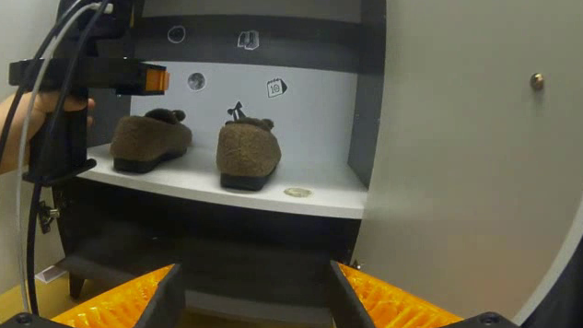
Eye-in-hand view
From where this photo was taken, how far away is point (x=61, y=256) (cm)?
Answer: 36.3 cm
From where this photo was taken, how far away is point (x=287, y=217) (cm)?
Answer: 62.5 cm
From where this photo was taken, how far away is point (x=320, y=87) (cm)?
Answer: 60.3 cm
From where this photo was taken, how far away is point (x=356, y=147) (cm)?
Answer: 54.8 cm
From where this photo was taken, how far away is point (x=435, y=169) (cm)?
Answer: 21.1 cm
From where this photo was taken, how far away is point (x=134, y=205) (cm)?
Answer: 61.8 cm
